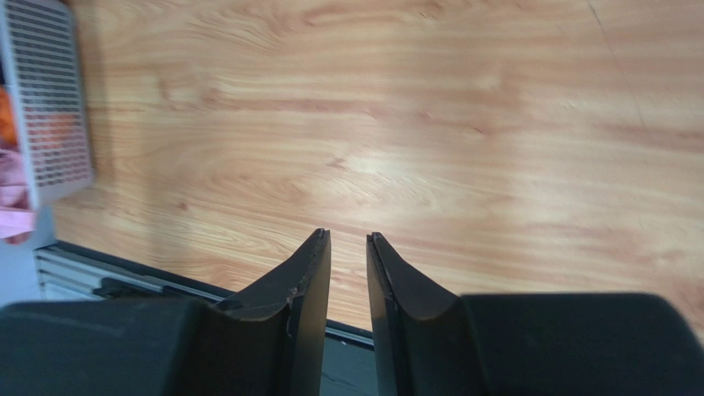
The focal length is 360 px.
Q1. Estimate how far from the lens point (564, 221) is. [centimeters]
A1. about 32.6 cm

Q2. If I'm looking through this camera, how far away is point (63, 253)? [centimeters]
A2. about 67.5 cm

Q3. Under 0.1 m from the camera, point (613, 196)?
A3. no

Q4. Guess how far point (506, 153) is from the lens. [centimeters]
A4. about 33.4 cm

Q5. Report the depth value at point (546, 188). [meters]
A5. about 0.326 m

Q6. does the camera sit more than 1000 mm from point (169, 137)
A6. no

